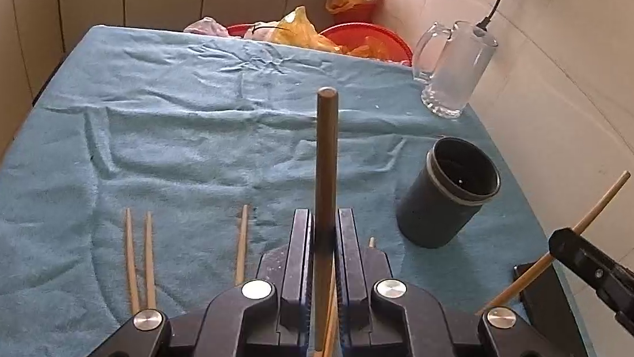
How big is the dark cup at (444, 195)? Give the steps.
True size ~ 12.3 cm
Endpoints: (410, 241), (480, 149)
Size in the image = sqrt((480 - 410)**2 + (241 - 149)**2) = 116 px
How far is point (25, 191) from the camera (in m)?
0.262
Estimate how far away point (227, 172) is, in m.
0.370
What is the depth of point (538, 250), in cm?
39.7
